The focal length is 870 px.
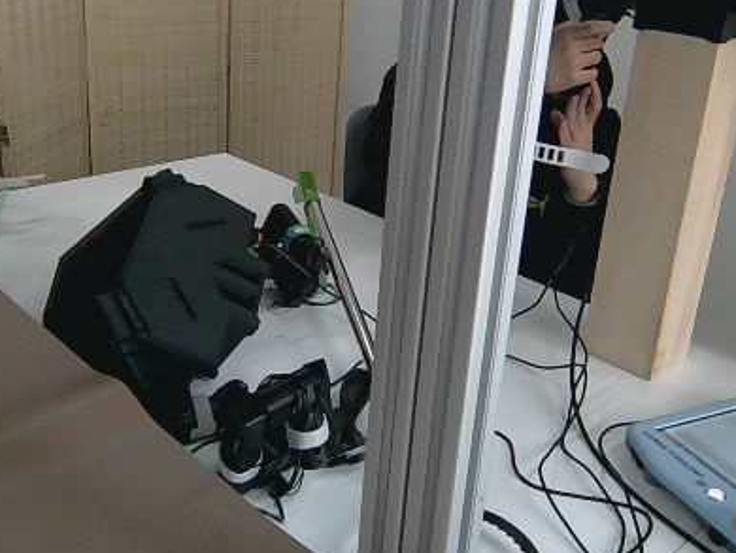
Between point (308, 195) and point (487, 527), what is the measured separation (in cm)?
62.5

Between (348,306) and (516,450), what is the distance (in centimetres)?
26.0

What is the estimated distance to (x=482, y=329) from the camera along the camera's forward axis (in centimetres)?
40.2

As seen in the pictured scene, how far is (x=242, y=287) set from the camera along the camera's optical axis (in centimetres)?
93.6

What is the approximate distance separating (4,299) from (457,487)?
631 millimetres

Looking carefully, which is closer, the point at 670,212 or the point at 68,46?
the point at 670,212

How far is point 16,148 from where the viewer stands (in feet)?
6.182

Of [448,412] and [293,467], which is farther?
[293,467]

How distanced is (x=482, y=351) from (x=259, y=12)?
6.945ft

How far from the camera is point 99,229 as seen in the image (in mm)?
960

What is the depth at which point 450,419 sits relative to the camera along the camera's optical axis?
16.62 inches

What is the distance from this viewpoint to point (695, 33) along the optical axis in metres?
0.877

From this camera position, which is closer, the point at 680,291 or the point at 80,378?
the point at 80,378

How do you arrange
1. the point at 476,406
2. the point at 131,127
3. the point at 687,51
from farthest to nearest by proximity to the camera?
the point at 131,127, the point at 687,51, the point at 476,406

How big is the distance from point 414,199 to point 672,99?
617mm

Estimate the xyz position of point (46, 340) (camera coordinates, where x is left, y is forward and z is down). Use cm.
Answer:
(30.6, 82.8, 6.1)

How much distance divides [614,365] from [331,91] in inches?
67.28

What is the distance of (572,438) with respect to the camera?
92.2 centimetres

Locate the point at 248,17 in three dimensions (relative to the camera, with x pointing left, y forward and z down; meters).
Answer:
(0.327, 2.340, -0.705)

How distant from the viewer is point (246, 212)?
40.09 inches

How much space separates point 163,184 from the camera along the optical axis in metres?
0.973

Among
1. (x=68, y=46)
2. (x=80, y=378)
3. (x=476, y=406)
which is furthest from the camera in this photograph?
(x=68, y=46)

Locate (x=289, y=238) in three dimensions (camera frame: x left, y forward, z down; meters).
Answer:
(0.101, 1.123, -0.049)
